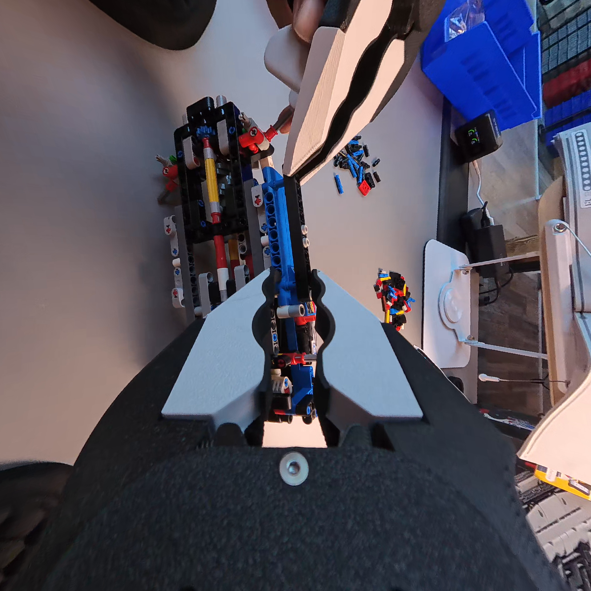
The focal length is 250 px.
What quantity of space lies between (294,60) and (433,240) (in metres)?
0.397

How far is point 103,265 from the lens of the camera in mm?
191

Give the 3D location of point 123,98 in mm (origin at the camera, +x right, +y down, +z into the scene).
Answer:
(-142, -162, 204)

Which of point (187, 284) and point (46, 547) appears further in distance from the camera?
point (187, 284)

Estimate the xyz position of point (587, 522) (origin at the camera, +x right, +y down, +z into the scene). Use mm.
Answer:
(376, 292, 319)

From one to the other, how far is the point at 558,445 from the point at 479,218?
0.402 m

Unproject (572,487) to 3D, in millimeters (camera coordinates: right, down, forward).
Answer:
(353, 245, 316)

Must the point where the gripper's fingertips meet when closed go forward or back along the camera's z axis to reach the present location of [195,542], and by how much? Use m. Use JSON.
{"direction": "back", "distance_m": 0.112}

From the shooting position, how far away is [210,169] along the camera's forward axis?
17.7cm

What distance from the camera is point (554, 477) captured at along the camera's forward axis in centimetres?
32.3

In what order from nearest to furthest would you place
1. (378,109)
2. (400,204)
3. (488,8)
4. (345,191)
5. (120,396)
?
(120,396) → (378,109) → (345,191) → (400,204) → (488,8)

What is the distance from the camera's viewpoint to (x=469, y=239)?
51.4 centimetres

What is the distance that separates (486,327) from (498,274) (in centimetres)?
207.3

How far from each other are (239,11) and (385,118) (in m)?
0.242

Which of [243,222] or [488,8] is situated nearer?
[243,222]

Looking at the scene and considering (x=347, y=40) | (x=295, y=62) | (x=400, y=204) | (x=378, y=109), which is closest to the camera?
(x=347, y=40)

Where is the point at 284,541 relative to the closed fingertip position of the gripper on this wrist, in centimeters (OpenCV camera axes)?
(-0.2, 5.5, -11.2)

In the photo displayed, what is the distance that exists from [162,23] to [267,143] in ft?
0.524

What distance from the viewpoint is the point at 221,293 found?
0.577 ft

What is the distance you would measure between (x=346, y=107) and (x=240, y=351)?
0.503 ft

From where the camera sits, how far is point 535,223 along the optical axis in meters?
3.019

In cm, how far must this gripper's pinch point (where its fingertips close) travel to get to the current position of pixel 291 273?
0.3

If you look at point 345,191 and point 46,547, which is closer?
point 46,547

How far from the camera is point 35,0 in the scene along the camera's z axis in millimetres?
178

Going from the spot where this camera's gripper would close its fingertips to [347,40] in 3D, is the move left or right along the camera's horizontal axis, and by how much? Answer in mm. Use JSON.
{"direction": "right", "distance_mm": 24}

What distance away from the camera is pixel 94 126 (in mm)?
192

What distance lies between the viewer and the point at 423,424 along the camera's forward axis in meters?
0.061
